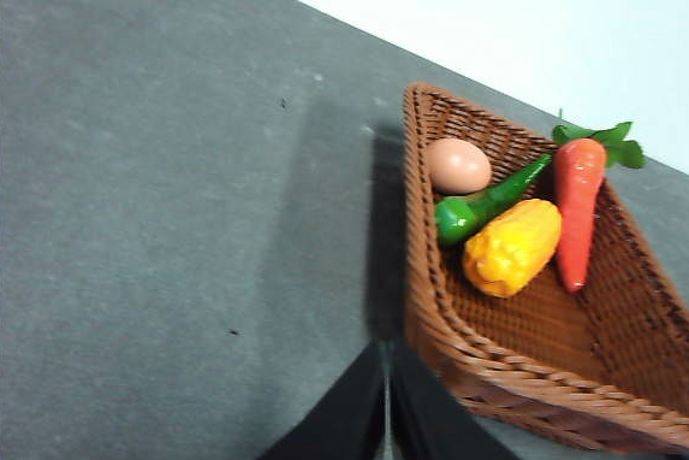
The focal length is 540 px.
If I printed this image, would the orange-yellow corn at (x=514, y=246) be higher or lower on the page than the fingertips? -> higher
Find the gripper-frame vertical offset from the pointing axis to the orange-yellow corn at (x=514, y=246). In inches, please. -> down by 2.3 in
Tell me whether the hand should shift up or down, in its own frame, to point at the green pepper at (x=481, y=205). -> down
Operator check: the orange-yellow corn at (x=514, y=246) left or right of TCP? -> right
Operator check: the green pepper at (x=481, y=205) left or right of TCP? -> right
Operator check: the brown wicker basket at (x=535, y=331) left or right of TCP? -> right
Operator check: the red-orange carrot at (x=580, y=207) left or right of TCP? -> right
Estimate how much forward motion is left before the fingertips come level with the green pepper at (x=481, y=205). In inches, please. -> 10.3 in
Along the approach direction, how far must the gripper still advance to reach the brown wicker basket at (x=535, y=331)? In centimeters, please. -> 20.2 cm
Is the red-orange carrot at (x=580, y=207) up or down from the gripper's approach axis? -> down
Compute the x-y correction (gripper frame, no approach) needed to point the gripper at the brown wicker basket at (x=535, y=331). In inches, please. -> right by 3.7 in, then down by 4.7 in
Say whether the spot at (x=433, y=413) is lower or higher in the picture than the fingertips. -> lower
